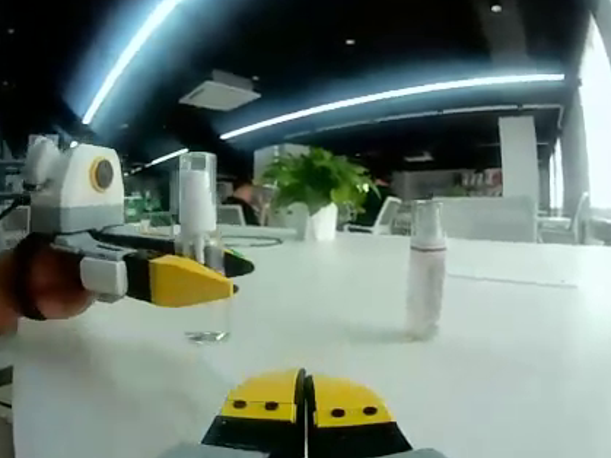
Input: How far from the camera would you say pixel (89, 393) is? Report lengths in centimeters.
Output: 14.6 cm
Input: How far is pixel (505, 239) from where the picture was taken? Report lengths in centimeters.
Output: 99.1 cm
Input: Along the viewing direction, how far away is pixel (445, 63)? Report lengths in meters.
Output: 3.064 m
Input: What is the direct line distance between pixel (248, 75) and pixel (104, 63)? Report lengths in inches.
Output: 74.9 in
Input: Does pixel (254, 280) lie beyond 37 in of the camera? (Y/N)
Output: N
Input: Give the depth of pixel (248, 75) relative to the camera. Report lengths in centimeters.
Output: 357.5 cm
